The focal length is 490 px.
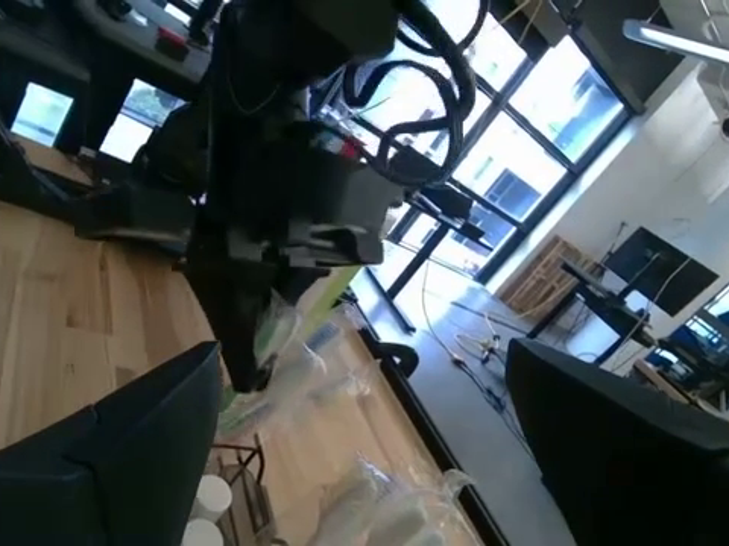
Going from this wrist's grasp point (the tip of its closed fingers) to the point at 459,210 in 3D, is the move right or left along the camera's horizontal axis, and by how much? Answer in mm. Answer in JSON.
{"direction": "right", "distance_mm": 592}

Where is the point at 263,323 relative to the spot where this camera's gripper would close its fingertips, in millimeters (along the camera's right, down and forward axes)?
(-58, 9, 158)

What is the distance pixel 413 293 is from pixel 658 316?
5.561 feet

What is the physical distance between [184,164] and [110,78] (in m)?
0.426

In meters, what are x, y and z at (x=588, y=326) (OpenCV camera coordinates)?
(1.780, 0.431, 4.074)

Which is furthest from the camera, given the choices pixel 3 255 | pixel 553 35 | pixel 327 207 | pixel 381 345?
pixel 553 35

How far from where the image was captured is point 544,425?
95 mm

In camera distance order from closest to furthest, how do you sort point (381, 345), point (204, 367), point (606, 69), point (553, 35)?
point (204, 367)
point (381, 345)
point (553, 35)
point (606, 69)

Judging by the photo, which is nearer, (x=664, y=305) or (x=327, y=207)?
(x=327, y=207)

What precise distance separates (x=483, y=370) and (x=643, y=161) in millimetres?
2651

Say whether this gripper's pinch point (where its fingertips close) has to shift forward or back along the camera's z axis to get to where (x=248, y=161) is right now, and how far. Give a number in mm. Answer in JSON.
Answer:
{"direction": "forward", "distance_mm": 137}

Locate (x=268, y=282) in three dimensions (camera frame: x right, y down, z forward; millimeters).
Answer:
(-52, 5, 263)

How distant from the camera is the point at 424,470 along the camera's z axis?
0.611 meters

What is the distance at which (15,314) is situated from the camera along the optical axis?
399 mm

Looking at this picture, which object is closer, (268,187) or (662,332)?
(268,187)

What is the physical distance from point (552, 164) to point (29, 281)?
4.924 meters

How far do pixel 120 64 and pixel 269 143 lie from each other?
2.487 ft

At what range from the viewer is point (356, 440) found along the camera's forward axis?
570 millimetres

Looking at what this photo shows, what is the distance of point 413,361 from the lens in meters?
0.794

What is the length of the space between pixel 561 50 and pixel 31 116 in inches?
167.43

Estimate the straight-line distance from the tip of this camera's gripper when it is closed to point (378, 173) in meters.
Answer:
0.153

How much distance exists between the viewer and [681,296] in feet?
10.437

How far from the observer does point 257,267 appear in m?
0.253

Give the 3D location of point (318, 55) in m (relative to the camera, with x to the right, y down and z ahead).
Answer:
(-0.021, -0.097, 0.217)

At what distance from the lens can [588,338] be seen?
4.045 m

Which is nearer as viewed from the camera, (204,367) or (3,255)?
(204,367)

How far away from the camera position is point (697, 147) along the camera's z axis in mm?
4767
